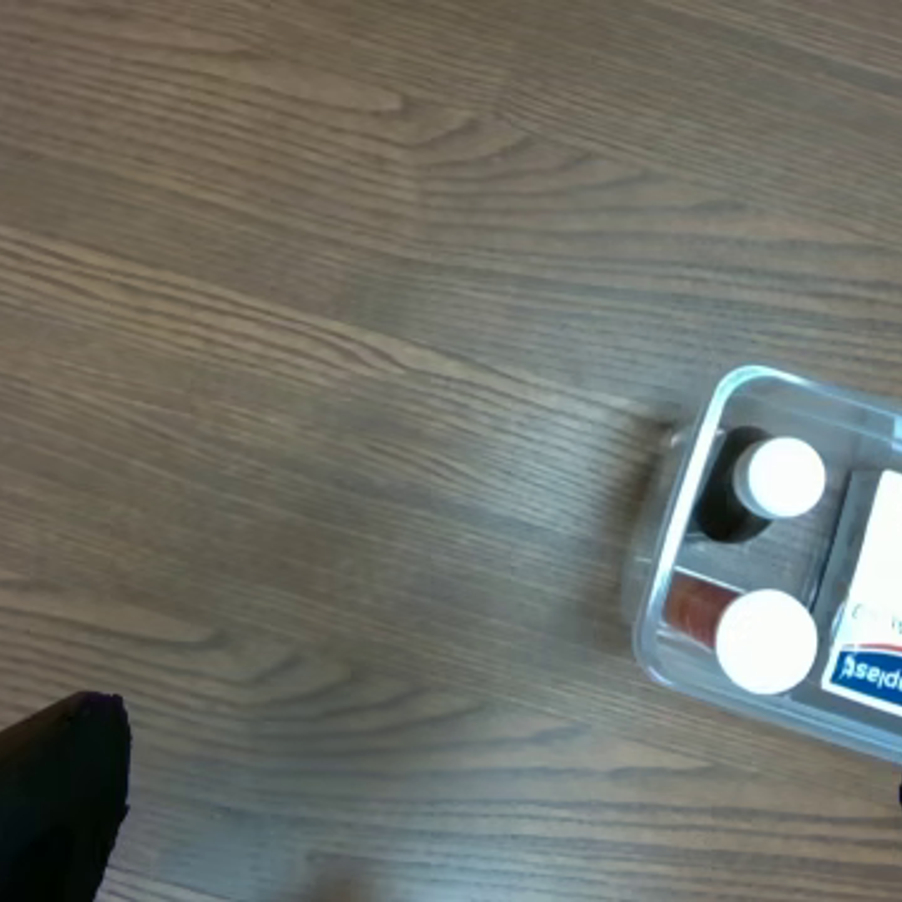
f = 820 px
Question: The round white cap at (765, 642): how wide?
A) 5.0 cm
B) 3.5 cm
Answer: B

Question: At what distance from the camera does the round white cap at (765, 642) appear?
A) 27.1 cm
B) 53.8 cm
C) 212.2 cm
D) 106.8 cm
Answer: A

